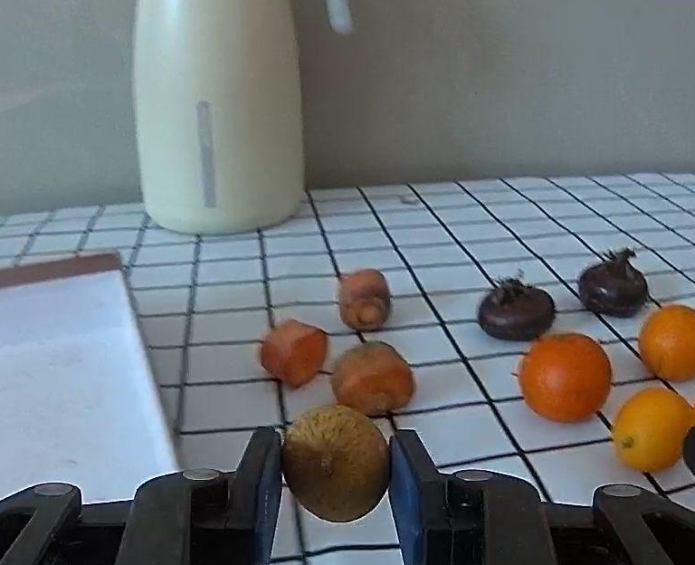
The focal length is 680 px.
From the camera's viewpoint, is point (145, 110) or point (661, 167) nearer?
point (145, 110)

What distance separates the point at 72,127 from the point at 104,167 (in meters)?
0.050

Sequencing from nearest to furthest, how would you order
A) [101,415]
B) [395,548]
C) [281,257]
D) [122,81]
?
1. [395,548]
2. [101,415]
3. [281,257]
4. [122,81]

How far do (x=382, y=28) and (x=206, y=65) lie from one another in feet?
0.680

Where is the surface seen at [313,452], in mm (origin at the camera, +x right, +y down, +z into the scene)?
(-7, 35, 136)

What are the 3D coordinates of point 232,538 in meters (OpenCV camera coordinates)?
(-0.017, 0.038, 0.096)

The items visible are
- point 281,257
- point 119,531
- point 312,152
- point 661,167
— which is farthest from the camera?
point 661,167

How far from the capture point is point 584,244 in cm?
48.6

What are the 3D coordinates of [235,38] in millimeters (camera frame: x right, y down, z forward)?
(-80, -175, 461)

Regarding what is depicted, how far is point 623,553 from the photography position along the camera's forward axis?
7.8 cm

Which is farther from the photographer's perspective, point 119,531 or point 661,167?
point 661,167

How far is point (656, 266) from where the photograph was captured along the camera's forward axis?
0.450 metres

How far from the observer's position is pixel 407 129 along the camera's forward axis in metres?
0.636

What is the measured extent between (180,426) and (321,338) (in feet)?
0.260

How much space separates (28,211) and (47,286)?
0.310 meters

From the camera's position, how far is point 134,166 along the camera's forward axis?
0.609 metres

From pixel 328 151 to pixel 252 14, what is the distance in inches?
7.53

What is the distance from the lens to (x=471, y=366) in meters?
0.336

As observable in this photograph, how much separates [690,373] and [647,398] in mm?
76

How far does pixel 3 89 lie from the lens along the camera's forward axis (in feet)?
1.841

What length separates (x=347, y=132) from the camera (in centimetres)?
62.9

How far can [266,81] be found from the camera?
0.485 metres
